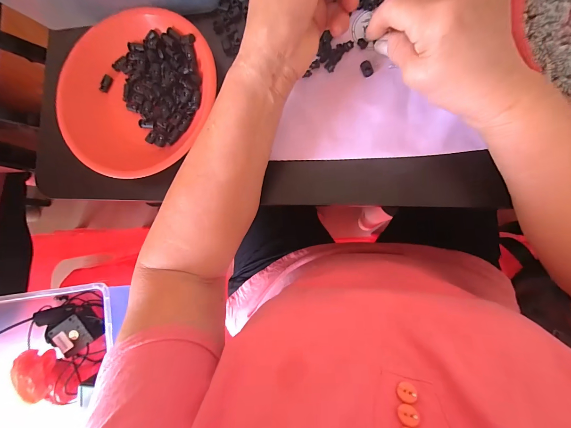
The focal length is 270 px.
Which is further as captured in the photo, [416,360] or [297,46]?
[297,46]

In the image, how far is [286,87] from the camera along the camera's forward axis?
0.234m

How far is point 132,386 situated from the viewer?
179 millimetres

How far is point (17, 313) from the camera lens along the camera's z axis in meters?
0.639

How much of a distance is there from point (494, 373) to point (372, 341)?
75 mm

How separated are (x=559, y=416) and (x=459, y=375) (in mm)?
48

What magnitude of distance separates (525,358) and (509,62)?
20.4cm

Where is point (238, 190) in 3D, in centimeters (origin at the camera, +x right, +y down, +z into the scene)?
(-4.5, -2.2, 25.4)

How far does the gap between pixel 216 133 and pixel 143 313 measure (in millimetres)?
170

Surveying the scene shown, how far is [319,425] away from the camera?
0.154 meters

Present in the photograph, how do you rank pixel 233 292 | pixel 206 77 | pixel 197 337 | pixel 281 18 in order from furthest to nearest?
1. pixel 233 292
2. pixel 206 77
3. pixel 197 337
4. pixel 281 18

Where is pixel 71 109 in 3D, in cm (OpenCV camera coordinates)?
(-25.7, -12.6, 32.3)

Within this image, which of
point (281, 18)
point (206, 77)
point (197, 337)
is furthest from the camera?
point (206, 77)

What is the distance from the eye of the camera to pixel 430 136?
27.4cm

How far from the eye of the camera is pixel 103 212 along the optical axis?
52.43 inches

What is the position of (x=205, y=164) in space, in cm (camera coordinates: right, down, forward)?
(-7.2, -4.5, 24.2)

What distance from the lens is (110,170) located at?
0.312 metres

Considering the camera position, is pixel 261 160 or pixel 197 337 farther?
pixel 261 160

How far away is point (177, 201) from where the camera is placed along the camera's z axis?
25.0 cm

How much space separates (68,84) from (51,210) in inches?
49.28

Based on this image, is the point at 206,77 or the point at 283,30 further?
the point at 206,77

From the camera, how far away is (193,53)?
12.07 inches
